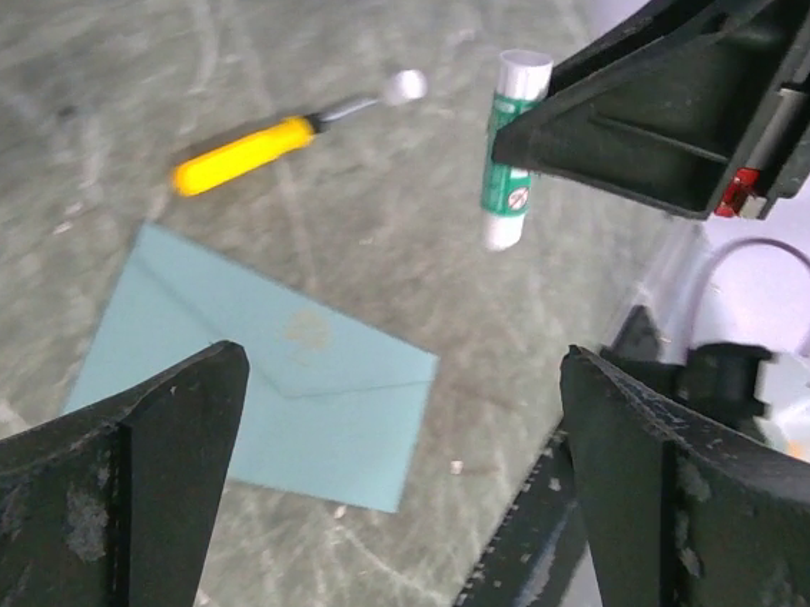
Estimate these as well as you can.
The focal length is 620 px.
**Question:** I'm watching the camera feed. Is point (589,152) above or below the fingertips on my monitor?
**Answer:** above

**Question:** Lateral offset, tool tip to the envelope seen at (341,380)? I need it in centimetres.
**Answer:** left: 4.9cm

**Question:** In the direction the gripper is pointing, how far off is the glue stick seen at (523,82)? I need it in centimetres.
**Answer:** roughly 10.9cm

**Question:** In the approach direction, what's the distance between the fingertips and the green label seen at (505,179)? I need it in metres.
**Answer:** roughly 0.099m

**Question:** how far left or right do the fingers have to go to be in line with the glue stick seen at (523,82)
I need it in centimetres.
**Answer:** right: 3.9cm

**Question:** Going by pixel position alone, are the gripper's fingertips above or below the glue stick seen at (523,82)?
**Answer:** below

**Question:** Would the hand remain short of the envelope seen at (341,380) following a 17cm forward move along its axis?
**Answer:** no

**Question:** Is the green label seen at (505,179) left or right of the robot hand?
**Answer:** right

